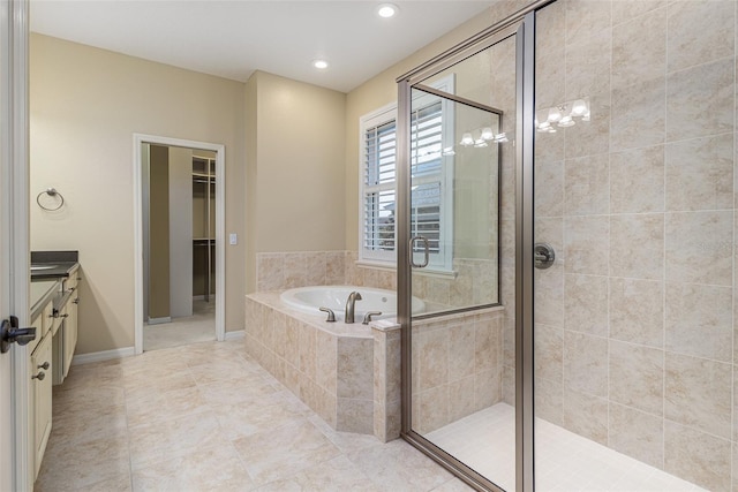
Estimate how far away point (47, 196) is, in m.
3.100
